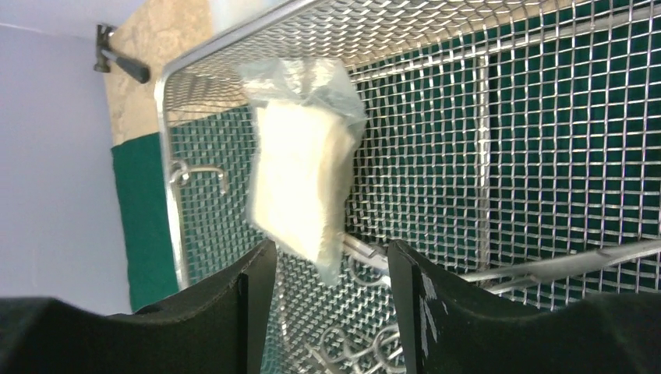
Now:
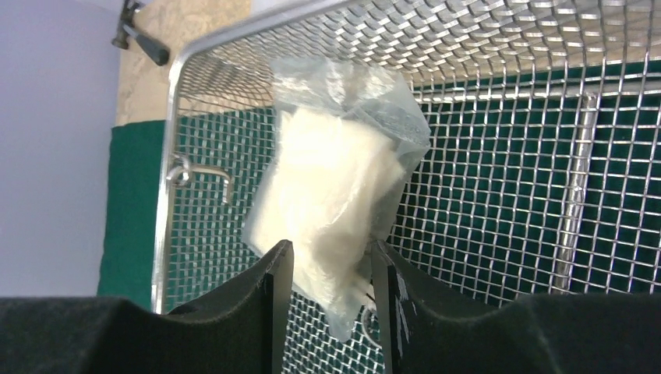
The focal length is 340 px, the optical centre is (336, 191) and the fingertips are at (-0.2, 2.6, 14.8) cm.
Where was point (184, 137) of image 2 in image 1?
[177, 144]
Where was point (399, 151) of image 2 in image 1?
[345, 125]
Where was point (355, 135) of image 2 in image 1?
[314, 118]
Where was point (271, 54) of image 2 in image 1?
[235, 62]
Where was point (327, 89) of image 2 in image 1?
[286, 83]
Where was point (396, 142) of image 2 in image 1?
[343, 118]
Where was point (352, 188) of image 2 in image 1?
[319, 162]
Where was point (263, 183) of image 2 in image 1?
[252, 171]
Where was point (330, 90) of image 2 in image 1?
[289, 84]
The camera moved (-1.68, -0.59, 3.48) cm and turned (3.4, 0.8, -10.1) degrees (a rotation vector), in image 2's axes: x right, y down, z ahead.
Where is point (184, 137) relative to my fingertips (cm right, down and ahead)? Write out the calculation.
Same point in image 1: (177, 144)
Lens distortion: small
With the camera's turn undone = (177, 144) rotated by (-3.4, -0.8, 10.1) degrees = (182, 137)
Disparity in x = 182 − 184 = -2 px, too small to triangulate
Depth ≈ 18.5 cm
Right of the camera = (x − centre x) × depth / focal length = (184 − 336) × 18.5 / 340 = -8.3 cm
Down from the camera = (y − centre y) × depth / focal length = (137 − 191) × 18.5 / 340 = -2.9 cm
From the fingertips = (right, down, depth) − fingertips = (-8.3, -2.9, 18.5) − (-0.2, 2.6, 14.8) = (-8.1, -5.5, 3.7) cm
Between the fingers? no
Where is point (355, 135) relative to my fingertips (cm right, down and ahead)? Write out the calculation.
Same point in image 1: (314, 118)
Lens distortion: small
With the camera's turn undone = (314, 118) rotated by (-3.4, -0.8, 10.1) degrees = (321, 136)
Disparity in x = 321 − 355 = -34 px
Pixels from centre = 321 − 336 = -15 px
Depth = (focal length × move right − pixels from centre × move ahead) / disparity = (340 × (-1.68) − (-15) × 3.48) / (-34) = (-571.2 − (-52.2)) / (-34) = -519 / (-34) = 15.3 cm
Right of the camera = (x − centre x) × depth / focal length = (355 − 336) × 15.3 / 340 = 0.9 cm
Down from the camera = (y − centre y) × depth / focal length = (135 − 191) × 15.3 / 340 = -2.5 cm
From the fingertips = (right, down, depth) − fingertips = (0.9, -2.5, 15.3) − (-0.2, 2.6, 14.8) = (1.1, -5.1, 0.5) cm
Between the fingers? no
